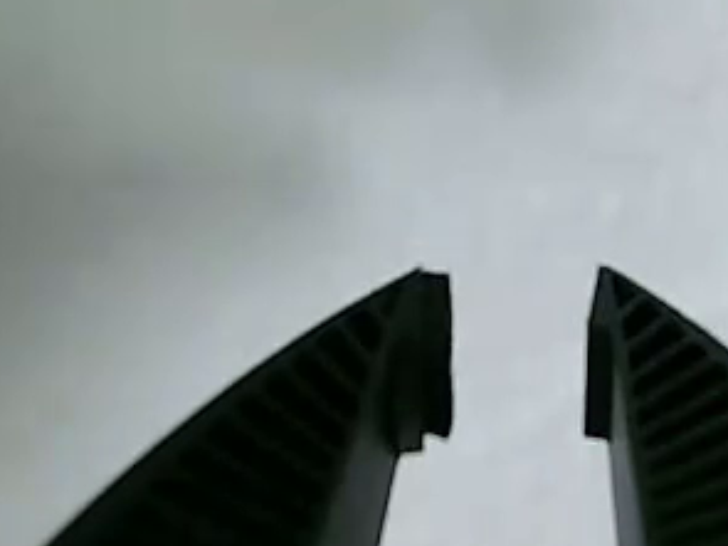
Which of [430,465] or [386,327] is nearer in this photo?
[386,327]

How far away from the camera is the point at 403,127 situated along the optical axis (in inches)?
6.13

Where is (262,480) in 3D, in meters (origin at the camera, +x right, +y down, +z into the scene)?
(-0.009, 0.018, 0.102)

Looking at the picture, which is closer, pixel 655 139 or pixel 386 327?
pixel 386 327

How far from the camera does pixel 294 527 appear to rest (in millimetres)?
96

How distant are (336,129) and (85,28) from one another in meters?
0.036

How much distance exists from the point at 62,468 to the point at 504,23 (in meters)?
0.086

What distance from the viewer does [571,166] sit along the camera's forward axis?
156 millimetres

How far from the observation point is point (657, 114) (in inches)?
6.11

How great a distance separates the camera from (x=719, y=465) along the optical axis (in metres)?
0.098

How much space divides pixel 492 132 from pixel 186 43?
0.044 meters

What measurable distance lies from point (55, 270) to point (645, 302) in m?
0.081

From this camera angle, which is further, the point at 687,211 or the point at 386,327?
the point at 687,211

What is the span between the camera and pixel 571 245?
158 mm

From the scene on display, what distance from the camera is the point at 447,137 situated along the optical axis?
0.511 feet

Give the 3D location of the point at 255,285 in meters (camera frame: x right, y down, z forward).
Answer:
(-0.015, 0.002, 0.159)

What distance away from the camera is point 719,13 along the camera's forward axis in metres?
0.153

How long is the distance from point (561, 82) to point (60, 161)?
6.9 centimetres

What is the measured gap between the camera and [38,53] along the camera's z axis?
0.154 meters

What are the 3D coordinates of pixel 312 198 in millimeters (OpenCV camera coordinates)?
(-7, -10, 157)
